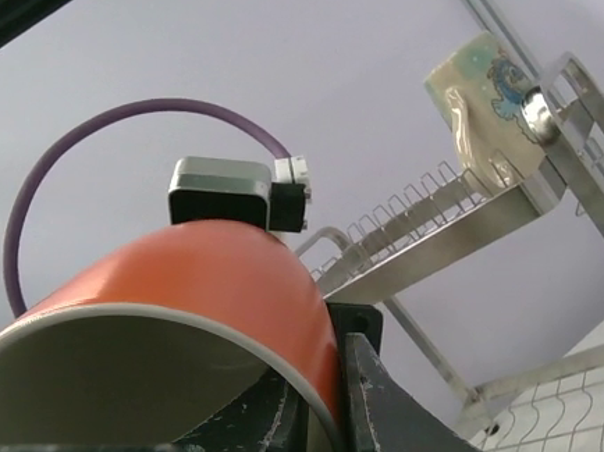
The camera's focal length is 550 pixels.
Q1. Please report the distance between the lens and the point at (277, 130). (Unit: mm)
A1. 891 mm

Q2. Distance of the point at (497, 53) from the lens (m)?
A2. 0.477 m

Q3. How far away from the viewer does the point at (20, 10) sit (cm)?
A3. 262.8 cm

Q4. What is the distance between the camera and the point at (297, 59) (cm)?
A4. 90.3 cm

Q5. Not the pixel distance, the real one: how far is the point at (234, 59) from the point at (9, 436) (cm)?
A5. 83.6 cm

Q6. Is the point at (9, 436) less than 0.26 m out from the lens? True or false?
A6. True

